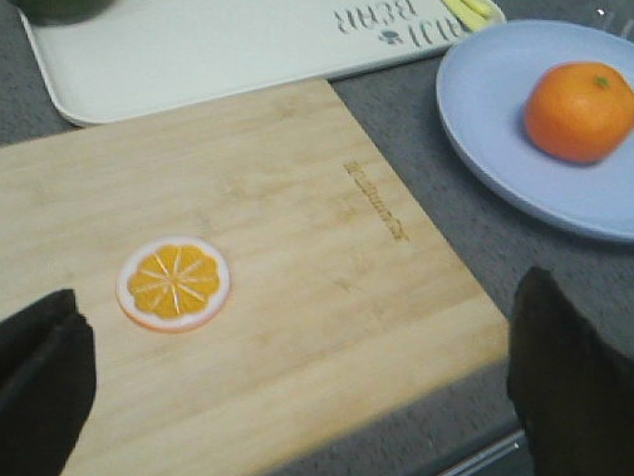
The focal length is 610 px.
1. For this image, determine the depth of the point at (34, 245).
About 32.9 cm from the camera.
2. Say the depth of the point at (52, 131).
Maybe 39.6 cm.
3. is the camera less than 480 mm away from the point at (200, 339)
yes
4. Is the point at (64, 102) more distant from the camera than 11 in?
yes
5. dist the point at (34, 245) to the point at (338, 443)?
It's about 18.8 cm.
